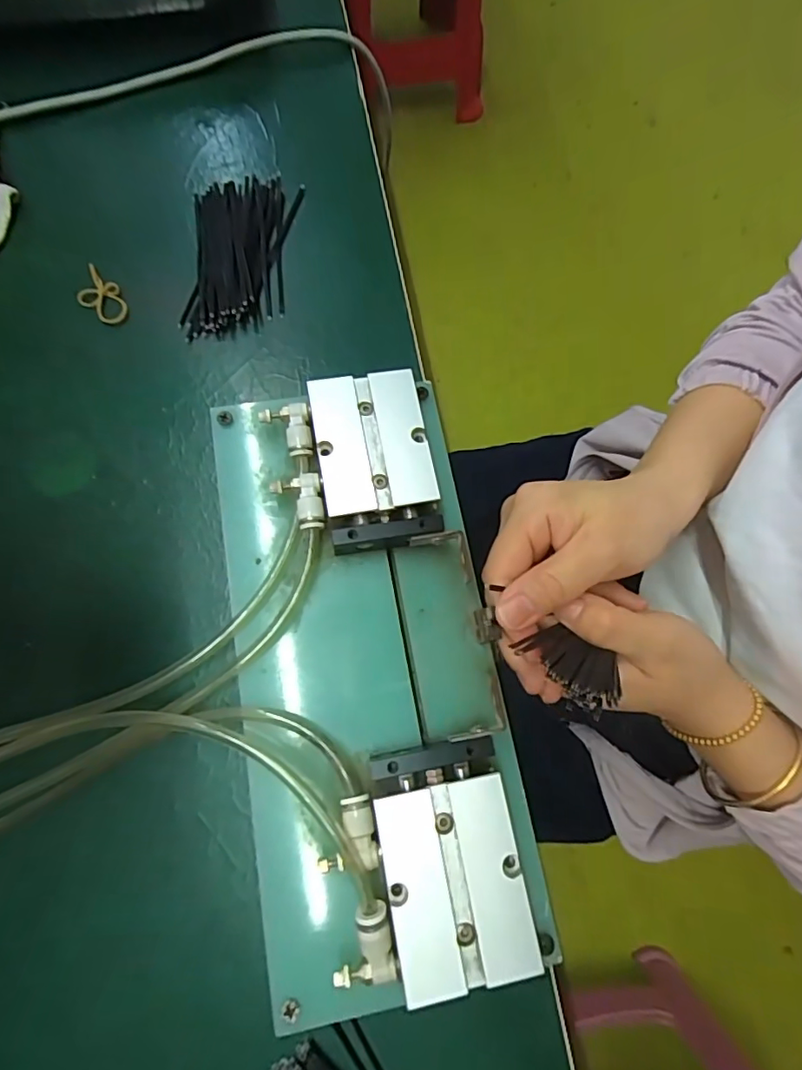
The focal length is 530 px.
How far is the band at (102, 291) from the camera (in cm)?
30.5
